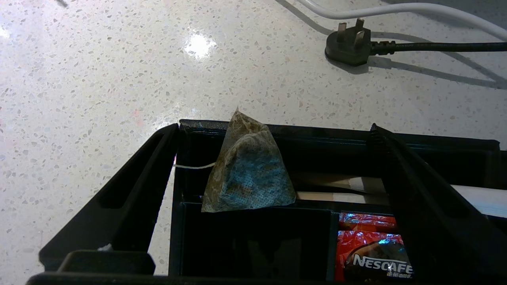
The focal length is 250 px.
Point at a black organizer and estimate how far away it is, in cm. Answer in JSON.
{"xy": [224, 242], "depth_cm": 12.7}
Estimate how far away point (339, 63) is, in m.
0.247
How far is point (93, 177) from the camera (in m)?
0.212
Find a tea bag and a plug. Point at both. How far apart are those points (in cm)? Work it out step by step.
Tea bag: pixel (248, 184), depth ≈ 11.0 cm
Plug: pixel (349, 42), depth ≈ 22.9 cm
Difference across the image ≈ 14.0 cm
Depth difference = 22.9 - 11.0 = 11.9 cm
Distance = √(difference across the image² + depth difference²) = √(14.0² + 11.9²) = 18.4 cm
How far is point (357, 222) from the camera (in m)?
0.147
